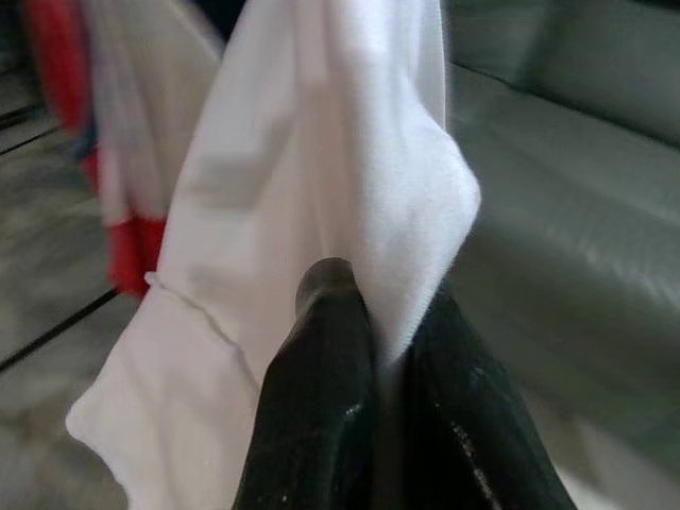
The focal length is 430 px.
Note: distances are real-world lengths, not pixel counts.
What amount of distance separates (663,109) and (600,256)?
0.47 meters

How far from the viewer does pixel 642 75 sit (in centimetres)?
83.1

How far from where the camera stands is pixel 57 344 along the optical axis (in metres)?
0.83

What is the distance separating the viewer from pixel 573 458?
2.655 feet

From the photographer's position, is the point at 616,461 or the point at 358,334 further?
the point at 616,461

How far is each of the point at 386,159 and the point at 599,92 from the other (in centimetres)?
100.1

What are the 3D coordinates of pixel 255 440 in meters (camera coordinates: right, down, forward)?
(-0.012, 0.025, 0.059)

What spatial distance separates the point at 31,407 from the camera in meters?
0.78

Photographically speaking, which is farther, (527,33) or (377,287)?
(527,33)

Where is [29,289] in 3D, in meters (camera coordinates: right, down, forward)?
(-0.656, 0.073, 0.892)

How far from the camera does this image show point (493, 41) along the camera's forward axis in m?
0.91

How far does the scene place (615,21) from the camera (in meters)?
0.85

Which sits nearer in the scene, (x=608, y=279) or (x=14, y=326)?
(x=608, y=279)

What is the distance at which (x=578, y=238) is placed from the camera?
0.59 metres

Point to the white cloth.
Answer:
(320, 169)

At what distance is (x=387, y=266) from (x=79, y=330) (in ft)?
3.14

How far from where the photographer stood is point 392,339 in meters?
0.07

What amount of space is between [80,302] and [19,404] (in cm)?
20.9
